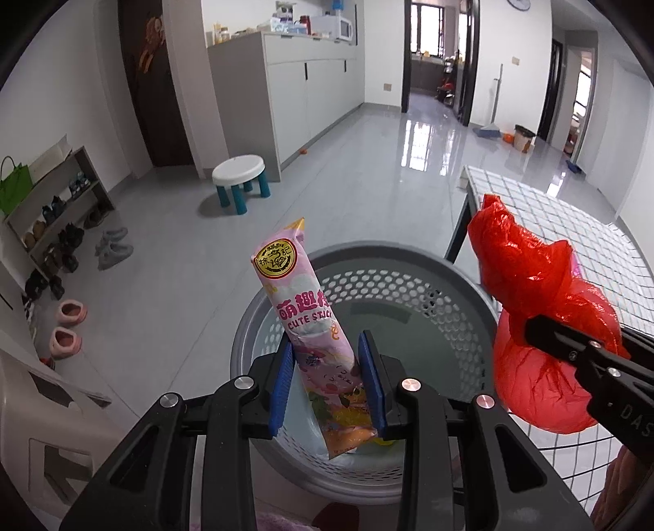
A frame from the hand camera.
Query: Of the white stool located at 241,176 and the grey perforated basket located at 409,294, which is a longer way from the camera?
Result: the white stool
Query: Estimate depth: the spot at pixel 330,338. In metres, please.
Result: 0.107 m
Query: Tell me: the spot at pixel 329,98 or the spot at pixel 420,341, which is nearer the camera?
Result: the spot at pixel 420,341
